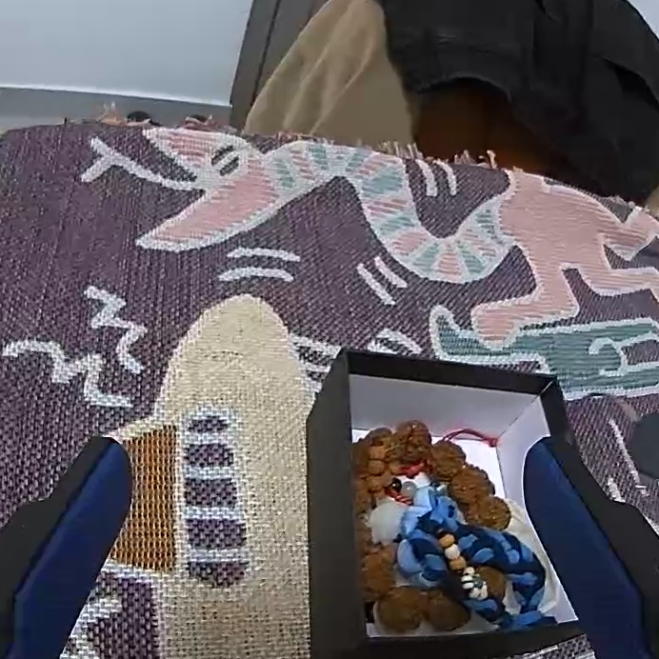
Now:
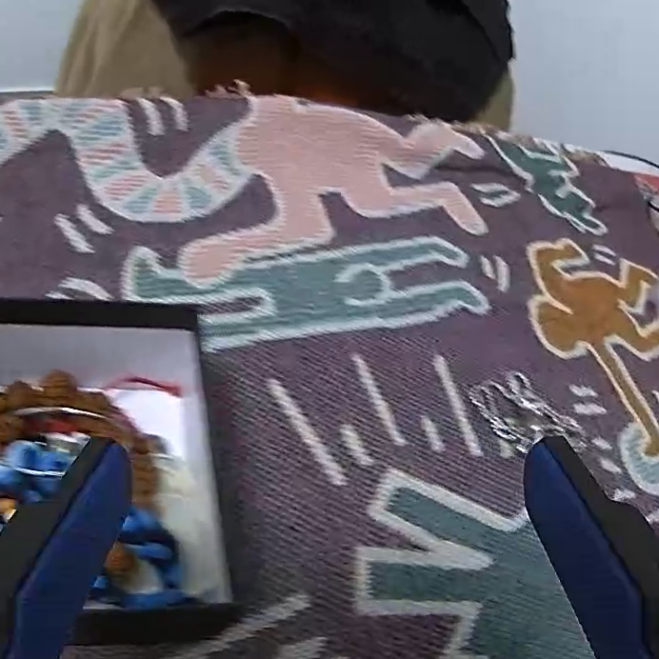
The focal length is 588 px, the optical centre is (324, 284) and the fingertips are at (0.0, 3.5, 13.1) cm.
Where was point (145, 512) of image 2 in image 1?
[522, 547]
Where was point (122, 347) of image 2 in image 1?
[478, 405]
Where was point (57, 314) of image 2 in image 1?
[441, 375]
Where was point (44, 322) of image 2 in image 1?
[426, 380]
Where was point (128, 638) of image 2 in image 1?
[477, 655]
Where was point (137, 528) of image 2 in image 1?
[520, 560]
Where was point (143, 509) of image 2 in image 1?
[520, 545]
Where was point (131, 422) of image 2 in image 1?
[481, 470]
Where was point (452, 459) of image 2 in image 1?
out of view
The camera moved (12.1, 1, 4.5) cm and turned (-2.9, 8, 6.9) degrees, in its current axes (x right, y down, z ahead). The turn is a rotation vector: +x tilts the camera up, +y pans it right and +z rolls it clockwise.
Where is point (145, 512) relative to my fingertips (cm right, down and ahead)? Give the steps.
Match in image 1: (522, 547)
Lens distortion: too large to triangulate
Depth by eye ≈ 18.0 cm
Right of the camera ≈ -6.0 cm
Down from the camera ≈ 7.7 cm
From the fingertips = (right, down, depth) - fingertips = (-6.0, 7.7, 18.0) - (0.0, 3.5, 13.1) = (-6.0, 4.2, 4.9) cm
Between the fingers? no
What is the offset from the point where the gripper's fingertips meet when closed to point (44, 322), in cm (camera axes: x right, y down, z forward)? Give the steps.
Match in image 1: (426, 380)
Lens distortion: too large to triangulate
Depth by eye ≈ 20.9 cm
Right of the camera ≈ -10.8 cm
Down from the camera ≈ 1.5 cm
From the fingertips = (right, down, depth) - fingertips = (-10.8, 1.5, 20.9) - (0.0, 3.5, 13.1) = (-10.8, -2.0, 7.8) cm
Between the fingers? no
